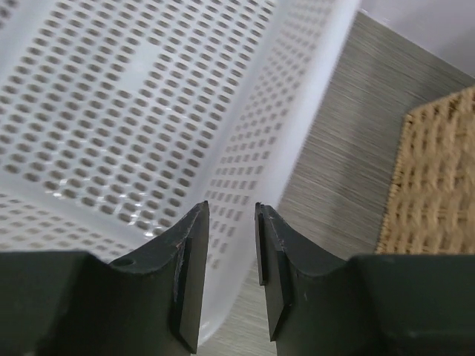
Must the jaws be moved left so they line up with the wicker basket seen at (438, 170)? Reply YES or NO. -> NO
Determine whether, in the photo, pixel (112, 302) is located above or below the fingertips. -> Below
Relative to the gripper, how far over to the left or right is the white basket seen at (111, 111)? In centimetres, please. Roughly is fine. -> Left: 10 centimetres
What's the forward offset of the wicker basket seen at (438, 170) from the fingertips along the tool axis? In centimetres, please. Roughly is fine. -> About 8 centimetres
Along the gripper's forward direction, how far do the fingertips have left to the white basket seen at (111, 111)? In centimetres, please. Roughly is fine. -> About 12 centimetres
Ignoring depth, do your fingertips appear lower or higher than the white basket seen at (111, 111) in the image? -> Lower
